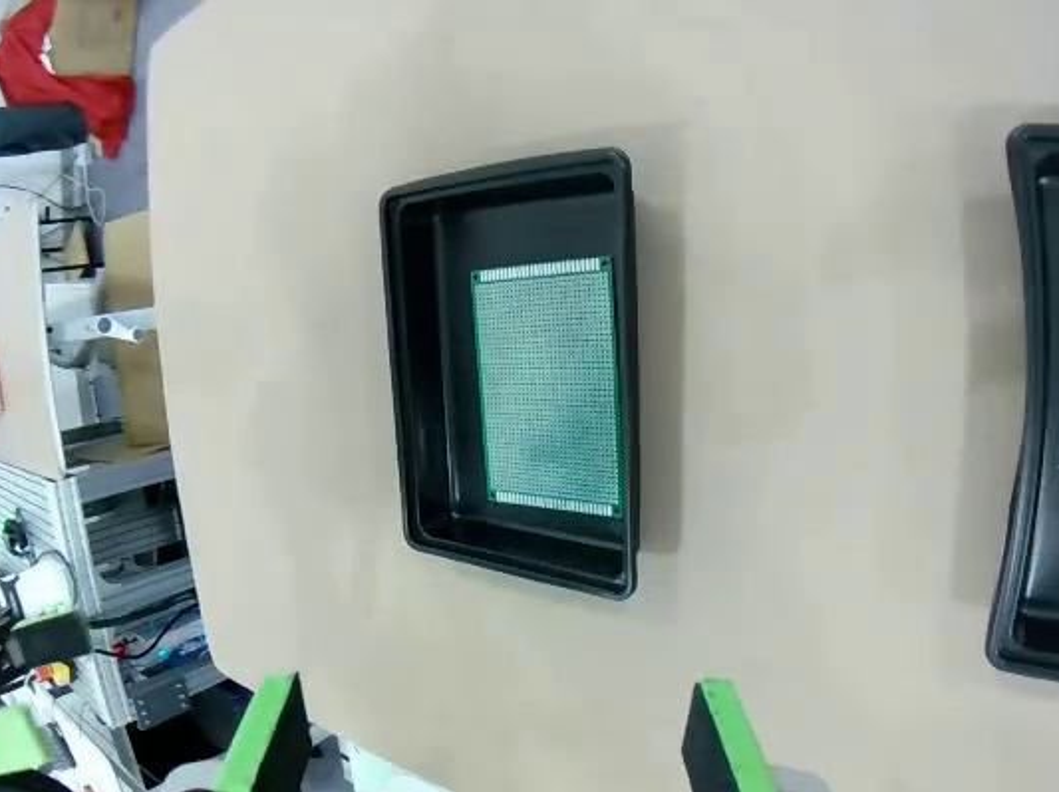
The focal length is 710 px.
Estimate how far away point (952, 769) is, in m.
0.249
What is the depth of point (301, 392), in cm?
45.6
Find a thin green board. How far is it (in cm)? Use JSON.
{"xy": [547, 312], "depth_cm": 32.5}
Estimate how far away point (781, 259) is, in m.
0.255
